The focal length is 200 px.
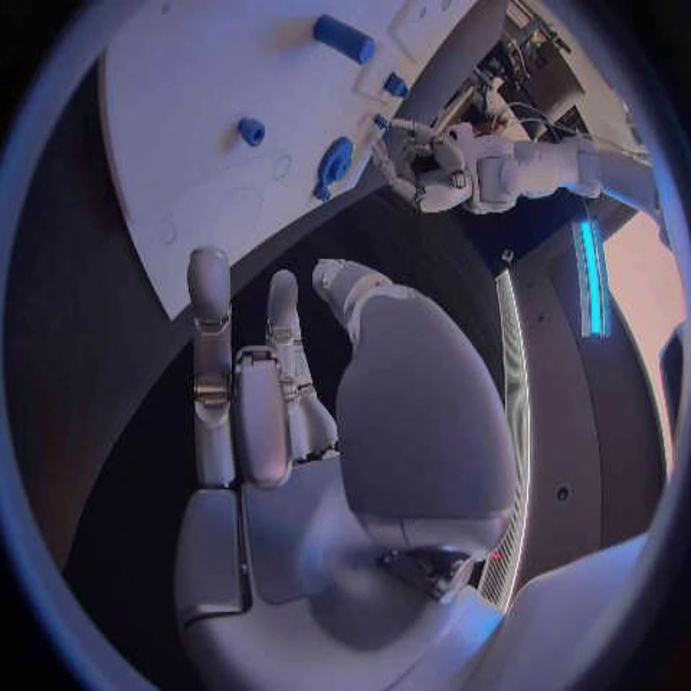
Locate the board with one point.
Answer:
[187, 117]

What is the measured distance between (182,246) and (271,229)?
0.426ft

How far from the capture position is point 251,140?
80 mm

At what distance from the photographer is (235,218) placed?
148 mm

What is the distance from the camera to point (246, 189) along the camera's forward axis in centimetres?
13.5

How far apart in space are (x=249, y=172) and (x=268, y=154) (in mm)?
20

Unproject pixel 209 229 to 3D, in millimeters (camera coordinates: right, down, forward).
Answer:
(-107, -76, 127)

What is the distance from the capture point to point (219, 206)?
0.396 feet

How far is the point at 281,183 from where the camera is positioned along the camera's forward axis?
170mm

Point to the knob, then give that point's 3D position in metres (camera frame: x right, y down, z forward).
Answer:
(334, 161), at (-0.007, -0.188, 0.206)

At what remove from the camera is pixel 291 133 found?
125mm

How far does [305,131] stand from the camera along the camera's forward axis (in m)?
0.137

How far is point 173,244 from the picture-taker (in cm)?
10.0

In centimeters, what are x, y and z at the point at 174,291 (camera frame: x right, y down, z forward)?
(-14.4, -3.7, 13.0)

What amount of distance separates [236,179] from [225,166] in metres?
0.019
